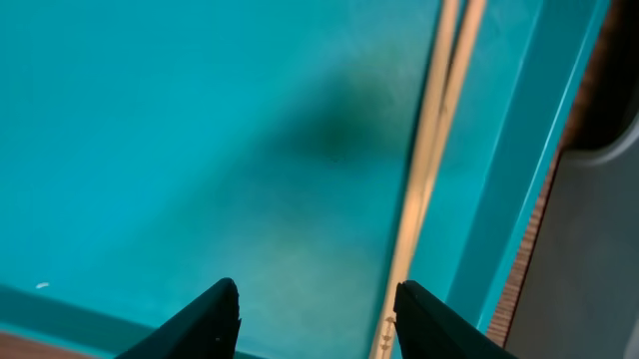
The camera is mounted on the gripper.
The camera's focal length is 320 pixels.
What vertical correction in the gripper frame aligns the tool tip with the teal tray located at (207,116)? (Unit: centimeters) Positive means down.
-3.4
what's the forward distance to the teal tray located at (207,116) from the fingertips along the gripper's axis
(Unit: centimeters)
8.1
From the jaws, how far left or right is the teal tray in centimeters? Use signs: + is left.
+5.3
